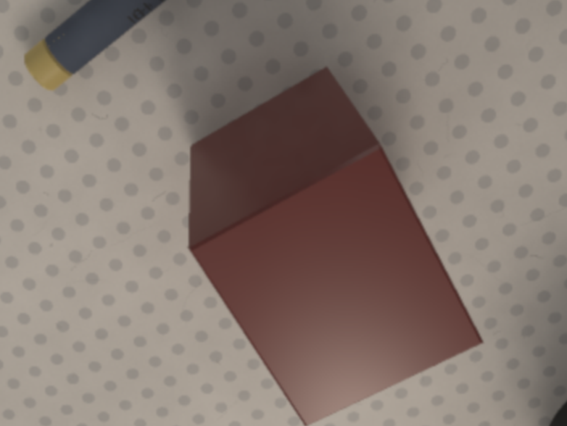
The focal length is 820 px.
Could you estimate how far the box seen at <321, 250> is from the camera? Roughly is fine.
=> Maybe 20 centimetres.
Figure out whether the spot at <508, 342> or the spot at <360, 52> is nearer the camera.
=> The spot at <360, 52> is nearer the lens.
please estimate depth for the spot at <15, 121>
Roughly is fine.
=> I'd say 26 centimetres.
Find how much deeper the spot at <227, 313> is than the spot at <234, 147> in this image. Roughly is fine.
=> The spot at <227, 313> is 5 centimetres farther back.
distance from camera to the spot at <139, 328>? Roughly is fine.
=> 30 centimetres, roughly.
Along the viewing direction, how far away is the spot at <49, 115>? Roughly is fine.
=> Depth: 26 centimetres.
